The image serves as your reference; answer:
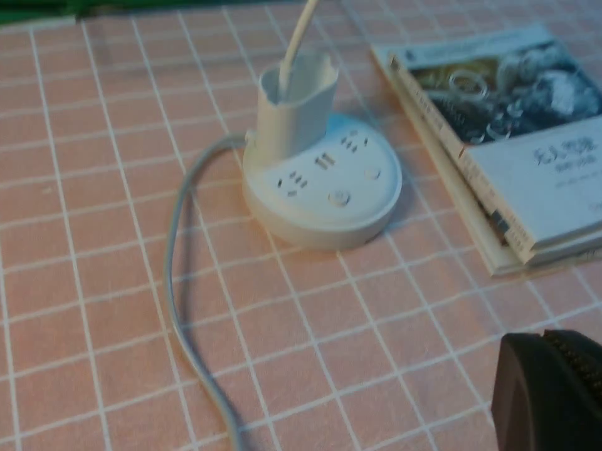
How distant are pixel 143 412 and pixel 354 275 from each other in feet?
0.58

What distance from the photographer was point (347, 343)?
398 mm

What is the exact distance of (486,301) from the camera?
43.1 cm

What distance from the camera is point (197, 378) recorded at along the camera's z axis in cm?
37.1

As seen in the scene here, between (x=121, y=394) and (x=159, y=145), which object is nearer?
(x=121, y=394)

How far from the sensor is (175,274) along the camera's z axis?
1.359ft

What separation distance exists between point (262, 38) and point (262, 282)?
0.28m

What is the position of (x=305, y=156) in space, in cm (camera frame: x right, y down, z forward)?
(0.3, -5.6, 45.4)

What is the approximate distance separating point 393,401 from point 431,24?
44.0 centimetres

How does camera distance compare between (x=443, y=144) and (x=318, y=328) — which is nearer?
(x=318, y=328)

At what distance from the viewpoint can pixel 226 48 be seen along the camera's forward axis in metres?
0.56

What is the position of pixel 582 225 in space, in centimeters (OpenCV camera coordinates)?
(21.2, 0.0, 41.9)

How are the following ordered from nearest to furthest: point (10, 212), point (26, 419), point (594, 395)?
1. point (594, 395)
2. point (26, 419)
3. point (10, 212)

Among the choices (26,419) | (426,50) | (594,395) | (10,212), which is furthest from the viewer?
(426,50)

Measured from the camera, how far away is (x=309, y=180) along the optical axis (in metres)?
0.44

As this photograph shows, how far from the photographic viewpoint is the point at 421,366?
39.3 centimetres

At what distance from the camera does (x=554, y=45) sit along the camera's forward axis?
21.81 inches

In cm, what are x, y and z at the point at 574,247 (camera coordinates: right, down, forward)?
(21.3, 1.7, 43.4)

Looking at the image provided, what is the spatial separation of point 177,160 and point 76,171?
0.254 feet

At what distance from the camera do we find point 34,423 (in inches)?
13.56

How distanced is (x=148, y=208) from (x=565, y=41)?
522 mm

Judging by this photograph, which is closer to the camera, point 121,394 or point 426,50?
point 121,394

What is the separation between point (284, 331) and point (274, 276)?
0.150 feet
